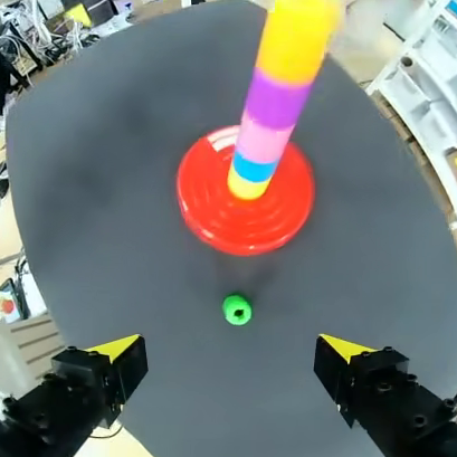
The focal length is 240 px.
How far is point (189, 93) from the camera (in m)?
0.301
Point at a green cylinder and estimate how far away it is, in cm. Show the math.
Pixel: (238, 310)
Endpoints: (222, 310), (251, 310)
Apparent size = 251 − 222 = 29 px
Real size ≈ 2.9 cm
Depth = focal length × real size ÷ apparent size = 240 × 2.9 ÷ 29 = 24.0 cm
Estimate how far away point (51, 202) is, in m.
0.270
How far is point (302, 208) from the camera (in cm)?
27.7
